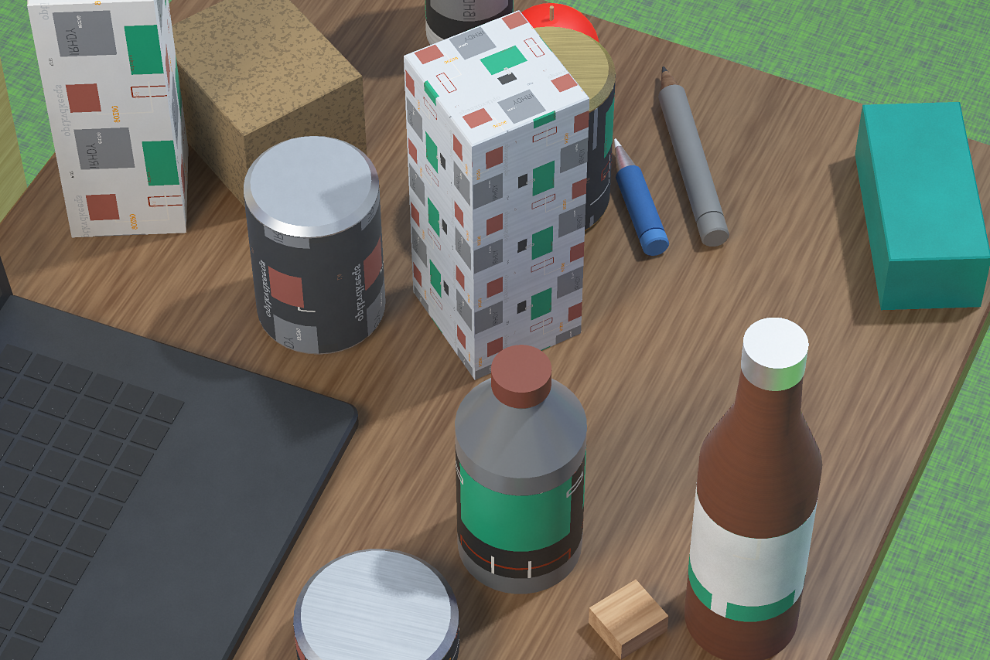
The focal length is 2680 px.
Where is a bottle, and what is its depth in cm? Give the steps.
Position in the image: (755, 505)
Opposite edges: (697, 483), (818, 495)
Size in pixels = √((818 - 697)² + (495 - 483)²) = 122 px
Physical size ≈ 5.9 cm
Depth = focal length · physical size / size in pixels = 2680 · 5.9 / 122 = 129.6 cm
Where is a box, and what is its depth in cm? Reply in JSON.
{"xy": [496, 189], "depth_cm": 139.8}
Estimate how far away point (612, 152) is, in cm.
162.3
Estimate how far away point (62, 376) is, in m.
1.50
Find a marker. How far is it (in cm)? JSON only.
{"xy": [640, 204], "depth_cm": 157.6}
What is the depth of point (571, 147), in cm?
140.5
